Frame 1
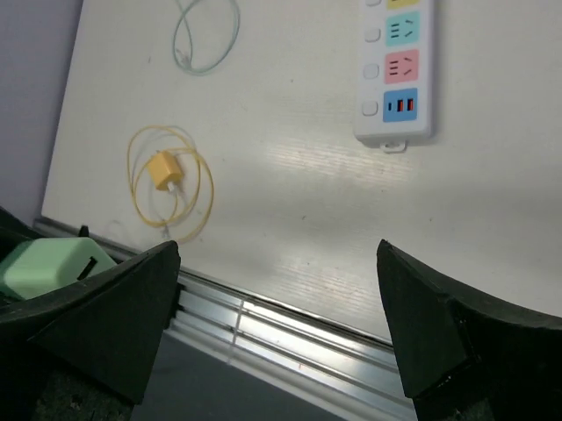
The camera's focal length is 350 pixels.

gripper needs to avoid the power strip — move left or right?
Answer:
left
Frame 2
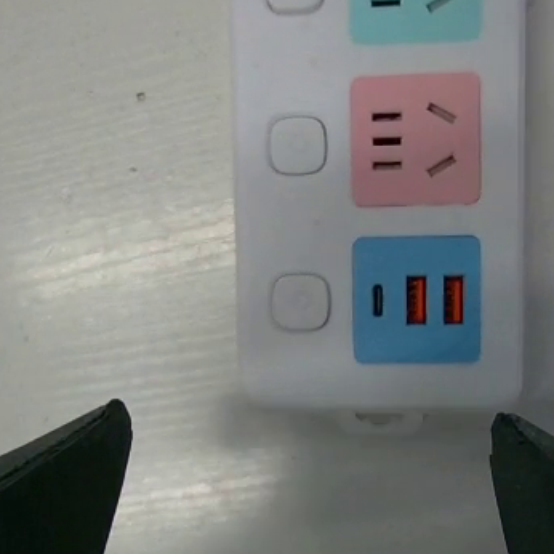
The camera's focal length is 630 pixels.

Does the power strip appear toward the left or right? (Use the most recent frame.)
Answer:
right
